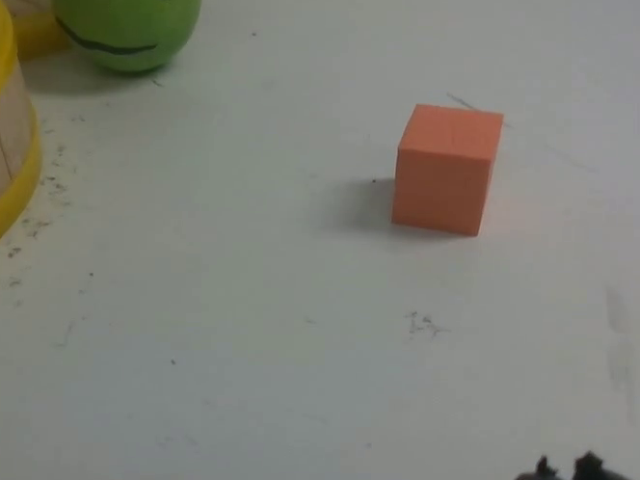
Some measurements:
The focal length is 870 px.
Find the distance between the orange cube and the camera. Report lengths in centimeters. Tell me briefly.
Looks like 32.2 centimetres.

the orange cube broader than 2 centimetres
yes

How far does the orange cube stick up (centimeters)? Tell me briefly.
Its top is 3.7 centimetres up.

